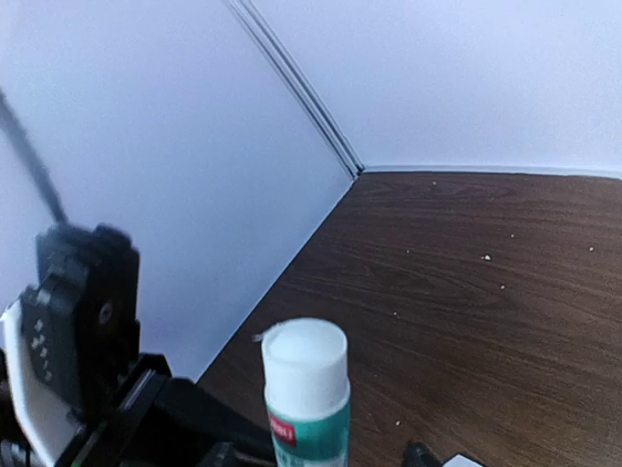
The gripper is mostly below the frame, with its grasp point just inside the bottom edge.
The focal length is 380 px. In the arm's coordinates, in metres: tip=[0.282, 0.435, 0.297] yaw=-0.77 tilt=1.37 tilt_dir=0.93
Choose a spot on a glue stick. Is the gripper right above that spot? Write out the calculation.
Glue stick: pixel (303, 351)
Where the gripper would land: (318, 464)
Error right in the image ≈ 0.013 m, after correcting for the viewing angle (in raw pixels, the point is left of the landing spot)
Error up in the image ≈ 0.017 m
Image right, in the arm's axes = (cos(yaw), sin(yaw)) = (cos(-0.77), sin(-0.77)) = (0.718, -0.696)
Image up, in the arm's axes = (-sin(yaw), cos(yaw)) = (0.696, 0.718)
Move = error right · image right + error up · image up = 0.013 · (0.718, -0.696) + 0.017 · (0.696, 0.718) = (0.021, 0.003) m
Goal = tip + move = (0.282, 0.435) + (0.021, 0.003) = (0.303, 0.438) m
Length of the move = √(0.021² + 0.003²) = 0.021 m
Lined up (within 0.02 m)? 0.021 ≥ 0.02, so no
